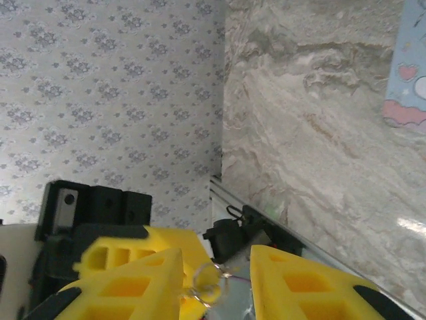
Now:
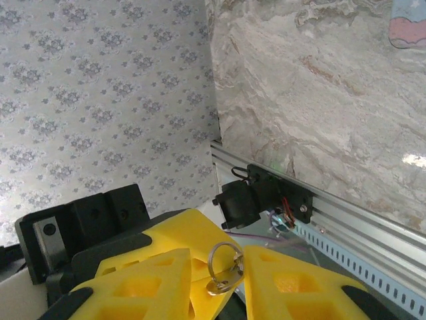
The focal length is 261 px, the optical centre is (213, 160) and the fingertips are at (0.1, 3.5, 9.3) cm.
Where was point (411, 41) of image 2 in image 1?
[401, 122]
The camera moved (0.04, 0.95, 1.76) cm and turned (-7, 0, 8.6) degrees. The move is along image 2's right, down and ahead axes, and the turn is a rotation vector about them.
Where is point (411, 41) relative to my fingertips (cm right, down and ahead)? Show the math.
Match in image 1: (401, 122)
Lens distortion: small
With the camera's turn undone = (401, 122) rotated by (7, 0, -8.6) degrees = (397, 60)
Shift in y = 60 - 41 = 19 px
Pixels from centre = 60 - 160 = -100 px
Depth = (focal length * move down - pixels from centre * move ahead) / shift = (261 * 0.95 - (-100) * 1.76) / 19 = (247.95 - (-176)) / 19 = 423.95 / 19 = 22.3 cm
Right of the camera ≈ 17.1 cm
Down from the camera ≈ -10.3 cm
Offset = (right, down, depth) - fingertips = (17.1, -10.3, 22.3) - (0.1, 3.5, 9.3) = (17.0, -13.8, 13.0) cm
Is that point where the fingertips would close? no
